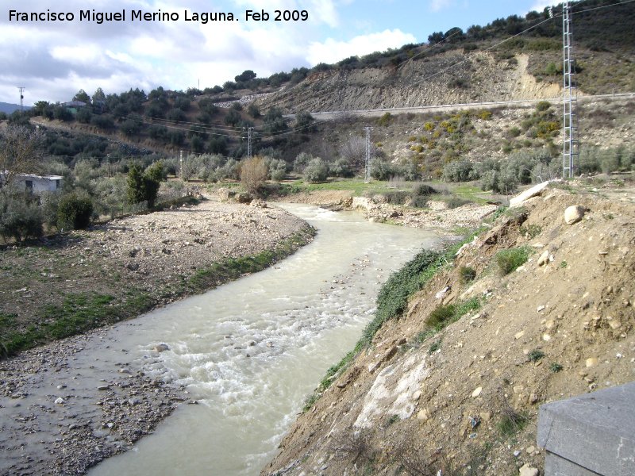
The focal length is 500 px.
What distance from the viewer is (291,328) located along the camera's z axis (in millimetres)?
13203

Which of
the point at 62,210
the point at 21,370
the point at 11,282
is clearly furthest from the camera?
the point at 62,210

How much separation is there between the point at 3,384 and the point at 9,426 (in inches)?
66.2

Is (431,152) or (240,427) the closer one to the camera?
(240,427)

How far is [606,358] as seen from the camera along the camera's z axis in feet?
14.6

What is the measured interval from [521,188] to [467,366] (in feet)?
105

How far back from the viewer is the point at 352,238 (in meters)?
27.2

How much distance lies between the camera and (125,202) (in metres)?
29.9

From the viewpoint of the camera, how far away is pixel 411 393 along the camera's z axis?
557 centimetres

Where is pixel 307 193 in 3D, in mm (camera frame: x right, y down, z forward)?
(-906, -4094, 46094)

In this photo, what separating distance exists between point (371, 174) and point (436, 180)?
6802 mm

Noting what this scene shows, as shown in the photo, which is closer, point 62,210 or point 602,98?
point 62,210

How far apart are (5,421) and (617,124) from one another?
50294mm

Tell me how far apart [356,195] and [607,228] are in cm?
3508

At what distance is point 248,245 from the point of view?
72.8 ft

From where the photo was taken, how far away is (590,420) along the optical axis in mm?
2654

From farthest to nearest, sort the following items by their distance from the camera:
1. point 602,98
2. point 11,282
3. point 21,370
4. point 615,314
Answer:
1. point 602,98
2. point 11,282
3. point 21,370
4. point 615,314

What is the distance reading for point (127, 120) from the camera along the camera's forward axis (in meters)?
72.8

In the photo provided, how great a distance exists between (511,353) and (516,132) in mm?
51481

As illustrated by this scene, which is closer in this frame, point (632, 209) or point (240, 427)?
point (632, 209)

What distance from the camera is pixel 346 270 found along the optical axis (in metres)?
19.9

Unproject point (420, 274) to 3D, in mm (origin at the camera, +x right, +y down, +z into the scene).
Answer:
(2042, 733, 10031)

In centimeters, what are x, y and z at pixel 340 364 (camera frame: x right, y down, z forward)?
(44, 239, 953)
